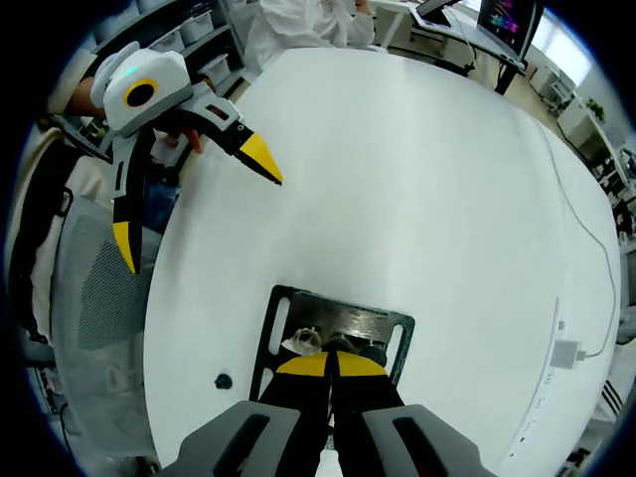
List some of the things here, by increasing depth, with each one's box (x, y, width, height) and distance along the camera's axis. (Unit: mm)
1. small black object: [360, 345, 28, 23]; 119 mm
2. small black object: [322, 337, 31, 16]; 128 mm
3. small black object: [215, 374, 18, 16]; 168 mm
4. white desk: [144, 49, 476, 428]; 210 mm

